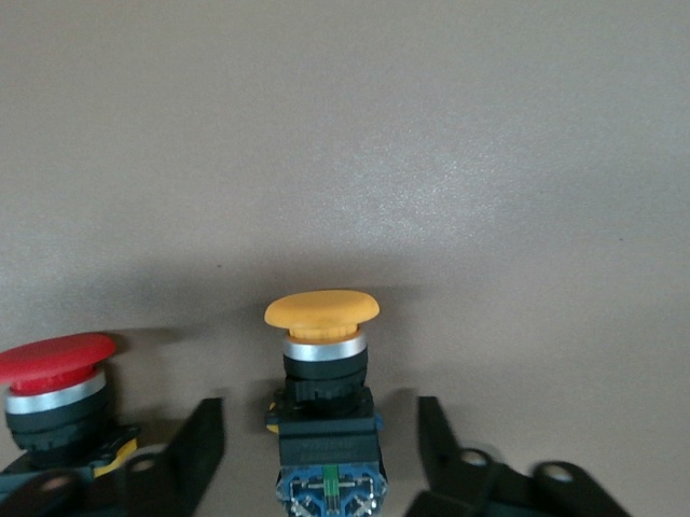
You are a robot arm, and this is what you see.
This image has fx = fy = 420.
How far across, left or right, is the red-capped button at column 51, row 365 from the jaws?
left 0.089 m
